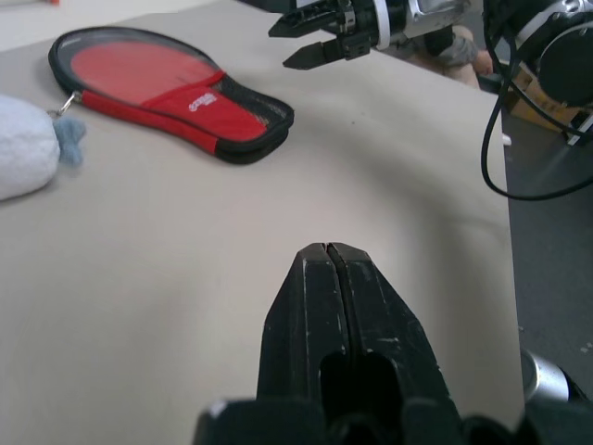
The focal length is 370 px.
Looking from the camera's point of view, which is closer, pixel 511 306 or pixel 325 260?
pixel 325 260

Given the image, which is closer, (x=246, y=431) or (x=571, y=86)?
(x=246, y=431)

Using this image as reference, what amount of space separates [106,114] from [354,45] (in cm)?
25.0

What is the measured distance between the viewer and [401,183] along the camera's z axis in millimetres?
387

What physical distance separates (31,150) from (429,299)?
0.303 m

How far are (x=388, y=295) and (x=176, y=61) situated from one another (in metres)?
0.453

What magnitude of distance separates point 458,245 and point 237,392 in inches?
9.41

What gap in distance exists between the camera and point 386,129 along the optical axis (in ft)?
1.522

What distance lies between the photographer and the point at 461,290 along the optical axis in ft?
0.975

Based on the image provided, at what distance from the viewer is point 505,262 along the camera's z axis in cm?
33.5

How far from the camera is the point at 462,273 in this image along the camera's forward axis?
311mm

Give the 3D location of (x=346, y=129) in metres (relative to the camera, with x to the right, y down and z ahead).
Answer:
(0.061, -0.115, 0.442)

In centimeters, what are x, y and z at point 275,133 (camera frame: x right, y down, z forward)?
(-2.1, -9.1, 36.5)

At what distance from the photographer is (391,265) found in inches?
11.77

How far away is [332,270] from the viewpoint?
75 mm

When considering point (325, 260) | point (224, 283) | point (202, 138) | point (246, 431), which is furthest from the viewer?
point (202, 138)

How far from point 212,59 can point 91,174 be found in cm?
28.8

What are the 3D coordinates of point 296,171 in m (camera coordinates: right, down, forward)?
(0.000, -0.051, 0.360)

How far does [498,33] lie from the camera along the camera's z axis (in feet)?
1.098

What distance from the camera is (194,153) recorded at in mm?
341

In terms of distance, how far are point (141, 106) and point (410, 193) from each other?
0.279m

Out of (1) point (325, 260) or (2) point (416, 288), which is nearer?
(1) point (325, 260)

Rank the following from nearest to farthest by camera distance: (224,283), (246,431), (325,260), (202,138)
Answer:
(246,431), (325,260), (224,283), (202,138)
